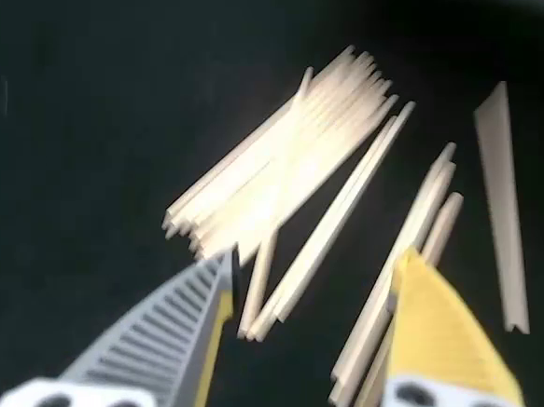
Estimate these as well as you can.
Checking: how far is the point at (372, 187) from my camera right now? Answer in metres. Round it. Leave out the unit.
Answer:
0.32
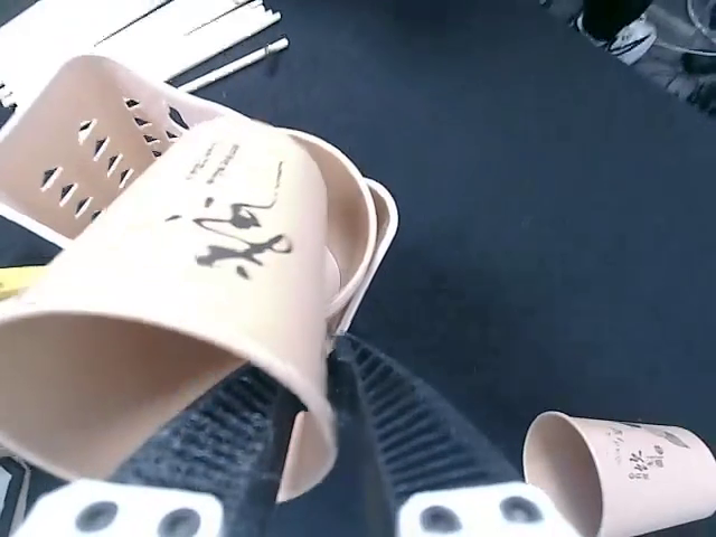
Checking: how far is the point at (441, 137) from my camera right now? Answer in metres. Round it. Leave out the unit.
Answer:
0.37
